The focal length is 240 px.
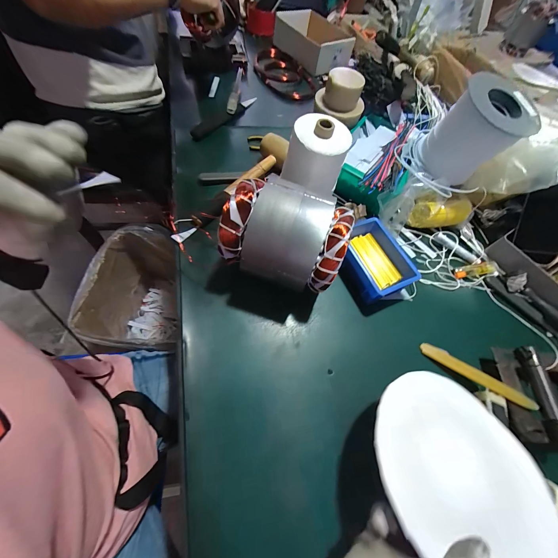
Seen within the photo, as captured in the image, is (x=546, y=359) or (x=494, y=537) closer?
(x=494, y=537)

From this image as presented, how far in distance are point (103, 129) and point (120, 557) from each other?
3.133 ft

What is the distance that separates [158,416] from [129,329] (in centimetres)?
53.1

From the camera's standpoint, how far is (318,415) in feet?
1.14

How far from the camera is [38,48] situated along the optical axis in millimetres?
531

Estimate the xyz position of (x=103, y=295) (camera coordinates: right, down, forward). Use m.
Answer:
(-0.529, 0.049, 0.718)

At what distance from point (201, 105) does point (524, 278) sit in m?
0.83

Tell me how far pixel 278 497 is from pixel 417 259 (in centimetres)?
47.5

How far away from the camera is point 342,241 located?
0.32 metres

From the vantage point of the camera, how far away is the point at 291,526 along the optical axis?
276 millimetres

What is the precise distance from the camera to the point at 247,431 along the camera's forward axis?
1.121 feet

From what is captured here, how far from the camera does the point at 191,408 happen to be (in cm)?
34.6

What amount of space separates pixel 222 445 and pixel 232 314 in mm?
184

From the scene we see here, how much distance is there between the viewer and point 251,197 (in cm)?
34.0

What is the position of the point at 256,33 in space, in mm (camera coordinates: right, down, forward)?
(-76, -835, 812)

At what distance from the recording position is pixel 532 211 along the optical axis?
0.47 m

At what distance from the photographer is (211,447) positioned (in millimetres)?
328

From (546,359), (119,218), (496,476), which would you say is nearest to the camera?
(496,476)

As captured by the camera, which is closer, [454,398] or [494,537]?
[494,537]

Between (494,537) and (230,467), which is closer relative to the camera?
(494,537)

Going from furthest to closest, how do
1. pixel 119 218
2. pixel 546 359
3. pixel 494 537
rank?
pixel 119 218 > pixel 546 359 > pixel 494 537

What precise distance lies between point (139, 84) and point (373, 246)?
783 mm

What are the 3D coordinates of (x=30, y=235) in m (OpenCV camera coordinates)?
(-0.190, -0.033, 0.183)
